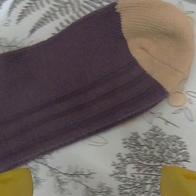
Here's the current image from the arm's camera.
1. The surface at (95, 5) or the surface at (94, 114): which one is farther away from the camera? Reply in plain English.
Comparing how far the surface at (95, 5) and the surface at (94, 114) are from the camera, the farther is the surface at (95, 5).
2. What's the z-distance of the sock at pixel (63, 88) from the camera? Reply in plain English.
Relative to the camera, the sock at pixel (63, 88) sits at a depth of 0.164 meters.
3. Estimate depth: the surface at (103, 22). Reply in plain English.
The surface at (103, 22) is at a depth of 0.166 meters.
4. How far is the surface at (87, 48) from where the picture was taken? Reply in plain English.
The distance from the camera to the surface at (87, 48) is 0.166 meters.
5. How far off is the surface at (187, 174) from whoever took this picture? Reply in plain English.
From the lens, the surface at (187, 174) is about 0.082 meters away.
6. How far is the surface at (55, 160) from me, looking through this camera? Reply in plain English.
The camera depth at the surface at (55, 160) is 0.162 meters.
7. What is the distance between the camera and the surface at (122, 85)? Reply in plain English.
The camera's distance to the surface at (122, 85) comes out to 0.159 meters.
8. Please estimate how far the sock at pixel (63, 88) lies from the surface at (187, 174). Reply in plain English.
The actual distance between the sock at pixel (63, 88) and the surface at (187, 174) is close to 0.107 meters.
